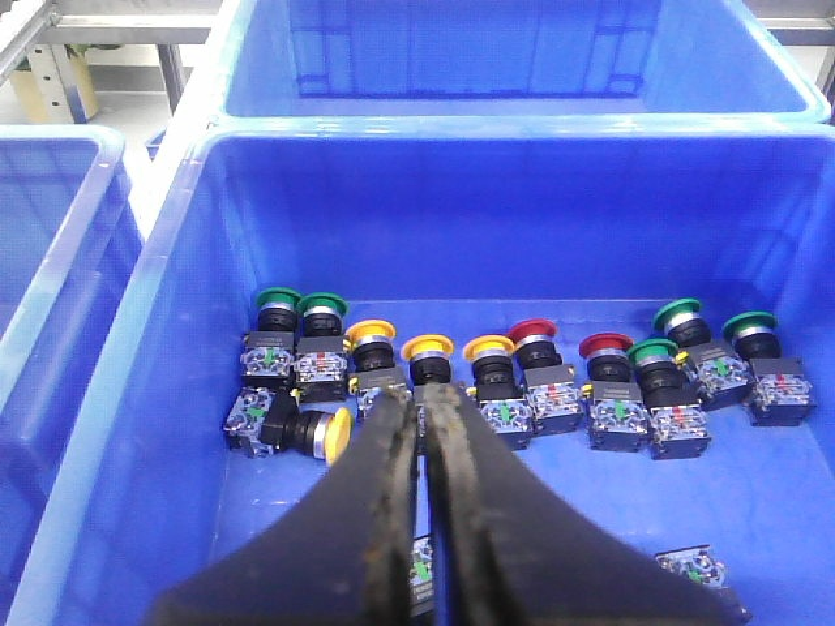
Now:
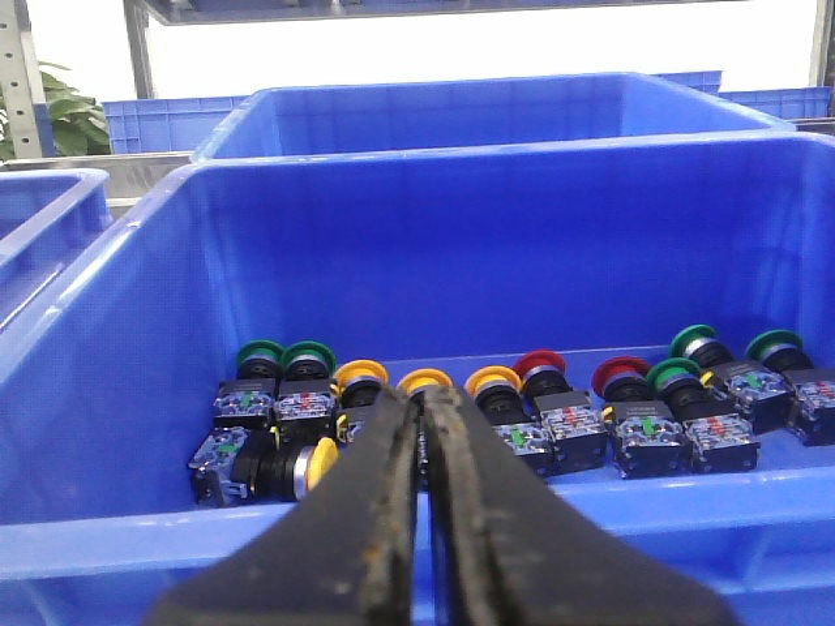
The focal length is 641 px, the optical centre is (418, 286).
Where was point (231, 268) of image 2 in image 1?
[249, 224]
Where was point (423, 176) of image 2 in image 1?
[441, 154]
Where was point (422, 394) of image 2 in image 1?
[425, 361]
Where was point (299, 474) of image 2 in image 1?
[318, 440]
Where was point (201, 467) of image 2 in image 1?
[234, 428]
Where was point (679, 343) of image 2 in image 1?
[663, 316]
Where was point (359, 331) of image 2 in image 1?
[370, 277]
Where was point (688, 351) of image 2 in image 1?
[670, 325]
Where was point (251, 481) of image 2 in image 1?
[276, 442]
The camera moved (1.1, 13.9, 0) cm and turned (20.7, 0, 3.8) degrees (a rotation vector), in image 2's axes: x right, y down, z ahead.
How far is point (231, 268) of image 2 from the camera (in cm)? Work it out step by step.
Match in image 1: (249, 224)
Lens distortion: small
With the camera's turn undone = (249, 224) rotated by (-20.7, 0, -3.8) degrees = (247, 472)
Parallax in y = 472 - 268 = 204 px
Pixels from centre = 472 - 286 = 186 px
Depth = (focal length · move down - pixels from centre · move ahead) / parallax = (641 · 13.9 - 186 · 0) / 204 = (8909.9 - 0) / 204 = 8909.9 / 204 = 43.7 cm
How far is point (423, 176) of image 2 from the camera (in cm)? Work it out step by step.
Match in image 1: (441, 154)
Lens distortion: small
With the camera's turn undone = (441, 154) rotated by (-20.7, 0, -3.8) degrees = (440, 387)
Parallax in y = 387 - 176 = 211 px
Pixels from centre = 387 - 286 = 101 px
Depth = (focal length · move down - pixels from centre · move ahead) / parallax = (641 · 13.9 - 101 · 0) / 211 = (8909.9 - 0) / 211 = 8909.9 / 211 = 42.2 cm
